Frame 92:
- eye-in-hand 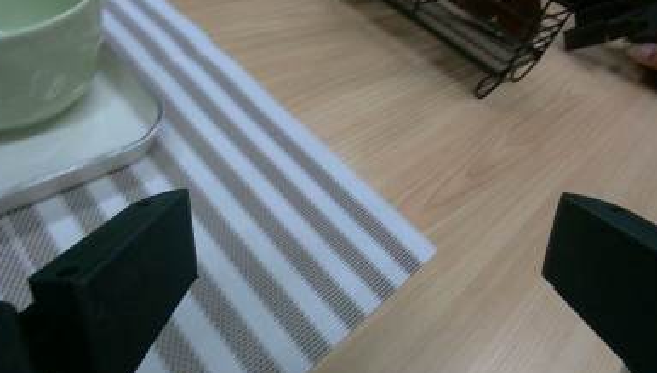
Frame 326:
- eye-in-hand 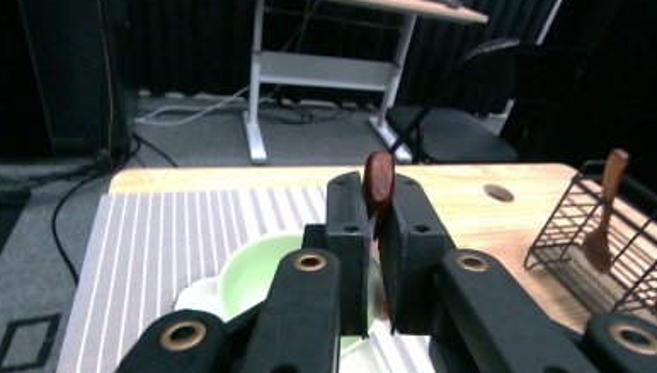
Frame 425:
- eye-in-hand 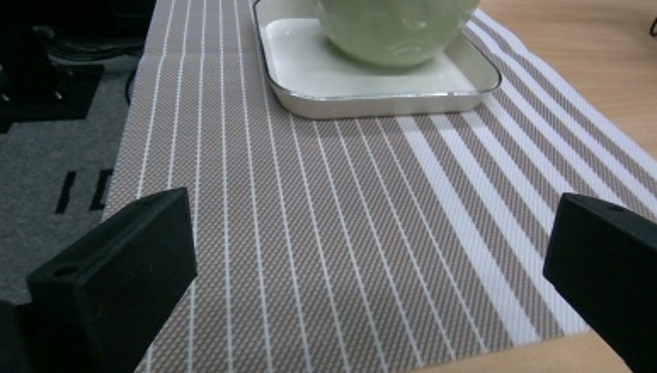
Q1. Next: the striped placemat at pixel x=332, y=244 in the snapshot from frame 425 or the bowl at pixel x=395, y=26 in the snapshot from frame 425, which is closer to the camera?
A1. The striped placemat.

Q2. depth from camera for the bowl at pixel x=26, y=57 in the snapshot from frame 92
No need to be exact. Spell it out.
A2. Sixteen centimetres.

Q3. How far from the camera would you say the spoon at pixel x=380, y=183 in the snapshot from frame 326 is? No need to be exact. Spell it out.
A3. Nine centimetres.

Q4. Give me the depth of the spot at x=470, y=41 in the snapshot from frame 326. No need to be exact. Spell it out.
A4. Two hundred twenty-seven centimetres.

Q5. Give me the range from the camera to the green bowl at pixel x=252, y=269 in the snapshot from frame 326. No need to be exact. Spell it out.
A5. Thirty-one centimetres.

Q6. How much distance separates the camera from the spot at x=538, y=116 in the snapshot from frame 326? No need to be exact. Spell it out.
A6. One hundred forty-nine centimetres.

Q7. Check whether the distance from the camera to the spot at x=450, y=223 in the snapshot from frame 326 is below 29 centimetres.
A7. No.

